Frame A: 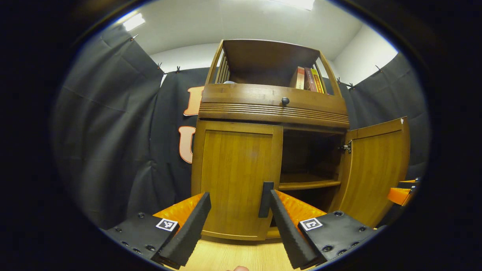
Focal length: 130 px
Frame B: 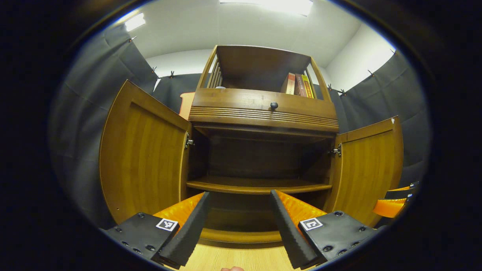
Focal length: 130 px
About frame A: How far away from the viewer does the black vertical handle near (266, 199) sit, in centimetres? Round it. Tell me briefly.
Roughly 33 cm from the viewpoint.
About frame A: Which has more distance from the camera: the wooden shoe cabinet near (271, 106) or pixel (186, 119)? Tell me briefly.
It would be pixel (186, 119).
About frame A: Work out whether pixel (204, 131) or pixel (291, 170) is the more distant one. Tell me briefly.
Probably pixel (291, 170).
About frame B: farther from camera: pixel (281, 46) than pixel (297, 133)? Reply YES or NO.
YES
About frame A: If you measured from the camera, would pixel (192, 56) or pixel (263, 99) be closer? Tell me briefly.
That's pixel (263, 99).
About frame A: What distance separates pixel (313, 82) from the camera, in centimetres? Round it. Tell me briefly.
Somewhere near 53 cm.
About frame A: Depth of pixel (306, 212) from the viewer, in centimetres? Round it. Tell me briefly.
Somewhere near 9 cm.
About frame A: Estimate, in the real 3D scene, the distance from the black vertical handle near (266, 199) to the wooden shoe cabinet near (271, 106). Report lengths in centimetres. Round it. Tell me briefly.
Best guess: 33 cm.
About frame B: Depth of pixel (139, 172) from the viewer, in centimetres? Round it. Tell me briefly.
Close to 18 cm.
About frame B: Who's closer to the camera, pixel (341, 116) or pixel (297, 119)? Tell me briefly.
Going with pixel (297, 119).
